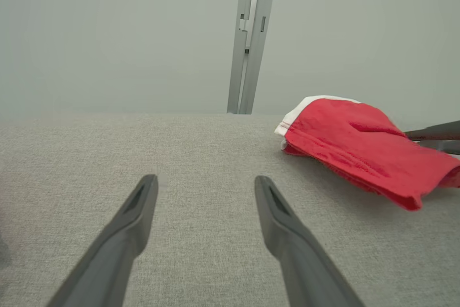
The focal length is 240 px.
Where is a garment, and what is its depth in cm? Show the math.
Position in the image: (335, 130)
Edges: (290, 111), (451, 186)
Span in pixels = √((451 - 290)² + (186 - 111)²) = 178 px
Actual span ≈ 18.3 cm
Distance = focal length · actual span / span in pixels = 240 · 18.3 / 178 = 24.7 cm
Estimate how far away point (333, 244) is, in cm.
20.5
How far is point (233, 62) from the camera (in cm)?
66.0
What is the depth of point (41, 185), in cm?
25.0
